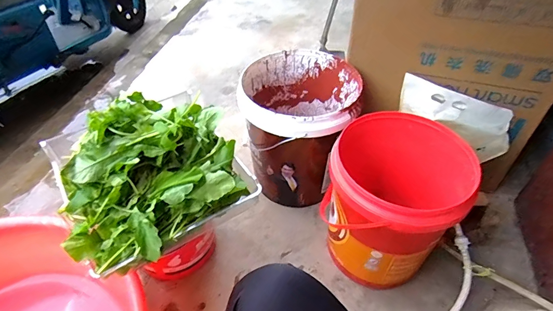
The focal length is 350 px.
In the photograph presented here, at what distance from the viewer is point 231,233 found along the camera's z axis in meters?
1.041

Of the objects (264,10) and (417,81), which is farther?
(264,10)

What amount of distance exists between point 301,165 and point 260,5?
1468 mm

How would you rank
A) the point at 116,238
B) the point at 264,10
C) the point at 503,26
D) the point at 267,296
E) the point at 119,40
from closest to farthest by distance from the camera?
1. the point at 267,296
2. the point at 116,238
3. the point at 503,26
4. the point at 264,10
5. the point at 119,40

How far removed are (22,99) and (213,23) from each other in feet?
4.145

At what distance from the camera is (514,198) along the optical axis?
1.102 metres

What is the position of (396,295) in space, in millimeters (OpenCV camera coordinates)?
(313, 364, 902)

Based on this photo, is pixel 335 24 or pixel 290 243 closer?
pixel 290 243

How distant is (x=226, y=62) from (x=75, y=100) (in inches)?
43.57

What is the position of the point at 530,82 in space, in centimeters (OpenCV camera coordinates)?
(63.3, -18.2, 86.4)

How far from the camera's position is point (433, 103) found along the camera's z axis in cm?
86.1

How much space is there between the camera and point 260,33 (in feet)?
6.169

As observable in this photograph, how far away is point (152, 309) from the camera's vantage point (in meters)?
0.881

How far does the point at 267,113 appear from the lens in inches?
33.44

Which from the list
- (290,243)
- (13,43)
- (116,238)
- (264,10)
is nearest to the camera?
(116,238)

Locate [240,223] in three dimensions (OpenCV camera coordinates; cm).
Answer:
(-11.0, 20.7, 106.1)

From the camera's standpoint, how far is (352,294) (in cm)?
90.8

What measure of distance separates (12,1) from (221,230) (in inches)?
64.21

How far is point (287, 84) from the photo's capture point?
3.703 ft

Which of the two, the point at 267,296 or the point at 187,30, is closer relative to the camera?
the point at 267,296

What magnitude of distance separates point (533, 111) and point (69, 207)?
1.132 m

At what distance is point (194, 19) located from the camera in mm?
2113

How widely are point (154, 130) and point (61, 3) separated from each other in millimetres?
2295
